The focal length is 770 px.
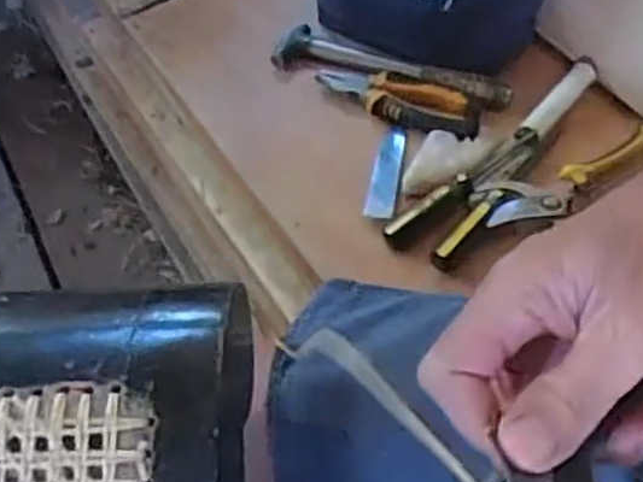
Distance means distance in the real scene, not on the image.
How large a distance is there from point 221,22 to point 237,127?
0.474 ft

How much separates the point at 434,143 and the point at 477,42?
0.389 feet

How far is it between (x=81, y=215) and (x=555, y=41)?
682 mm

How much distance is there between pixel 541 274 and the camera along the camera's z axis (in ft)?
0.924

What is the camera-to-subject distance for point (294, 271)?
67.5 centimetres

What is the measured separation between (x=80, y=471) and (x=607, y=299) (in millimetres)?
246

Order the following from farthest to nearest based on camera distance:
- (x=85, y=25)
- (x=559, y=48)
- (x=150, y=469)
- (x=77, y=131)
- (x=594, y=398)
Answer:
(x=77, y=131)
(x=85, y=25)
(x=559, y=48)
(x=150, y=469)
(x=594, y=398)

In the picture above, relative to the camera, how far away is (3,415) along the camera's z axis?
372mm

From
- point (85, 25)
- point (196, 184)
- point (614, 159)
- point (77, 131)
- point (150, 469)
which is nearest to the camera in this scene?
point (150, 469)

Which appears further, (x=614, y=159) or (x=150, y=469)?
(x=614, y=159)

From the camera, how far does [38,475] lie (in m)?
0.366

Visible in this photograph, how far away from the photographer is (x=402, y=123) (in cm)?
69.7

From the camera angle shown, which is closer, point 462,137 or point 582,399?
point 582,399

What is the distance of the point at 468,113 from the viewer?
683mm

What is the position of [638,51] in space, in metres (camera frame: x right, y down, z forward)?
(0.271, -0.162, 0.642)

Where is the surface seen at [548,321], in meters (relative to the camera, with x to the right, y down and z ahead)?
(0.083, 0.029, 0.282)

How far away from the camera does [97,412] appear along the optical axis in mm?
369

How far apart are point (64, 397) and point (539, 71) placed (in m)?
0.507

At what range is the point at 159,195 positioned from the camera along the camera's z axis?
863 millimetres

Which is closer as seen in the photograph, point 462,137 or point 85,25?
point 462,137

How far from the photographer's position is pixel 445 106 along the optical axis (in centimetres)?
69.0

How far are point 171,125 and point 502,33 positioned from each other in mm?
352

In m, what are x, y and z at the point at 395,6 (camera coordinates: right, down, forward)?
(0.067, -0.214, 0.689)
